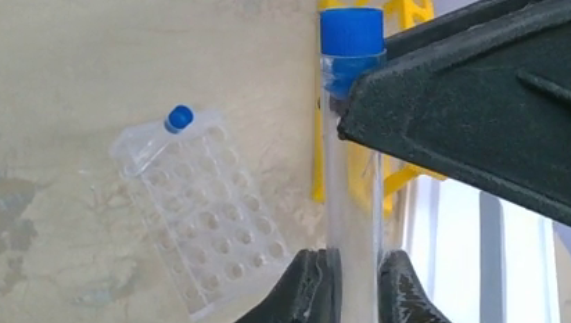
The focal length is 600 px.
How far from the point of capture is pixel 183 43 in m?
0.51

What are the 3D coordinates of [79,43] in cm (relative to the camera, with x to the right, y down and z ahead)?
(-14.6, -8.5, 46.3)

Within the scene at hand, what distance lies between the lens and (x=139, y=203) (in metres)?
0.43

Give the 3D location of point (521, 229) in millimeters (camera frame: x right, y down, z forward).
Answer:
(260, 75, 622)

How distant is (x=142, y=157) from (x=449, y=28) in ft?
1.12

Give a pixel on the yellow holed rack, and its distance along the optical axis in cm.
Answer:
(405,6), 55.2 cm

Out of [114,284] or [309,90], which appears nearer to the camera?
[114,284]

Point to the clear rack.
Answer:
[204,207]

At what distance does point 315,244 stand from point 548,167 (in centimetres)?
38.3

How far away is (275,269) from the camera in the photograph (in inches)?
18.10

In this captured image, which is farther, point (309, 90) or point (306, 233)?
point (309, 90)

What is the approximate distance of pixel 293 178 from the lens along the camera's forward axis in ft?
1.68

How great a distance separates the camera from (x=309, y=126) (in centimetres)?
54.7

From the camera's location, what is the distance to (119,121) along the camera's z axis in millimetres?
451

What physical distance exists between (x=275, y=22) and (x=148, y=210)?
241 mm

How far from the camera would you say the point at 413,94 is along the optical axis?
10.9 cm

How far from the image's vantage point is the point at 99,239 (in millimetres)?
406

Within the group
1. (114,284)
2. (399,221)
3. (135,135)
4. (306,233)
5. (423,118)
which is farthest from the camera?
(399,221)

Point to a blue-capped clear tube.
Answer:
(355,185)

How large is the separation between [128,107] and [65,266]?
0.13 meters
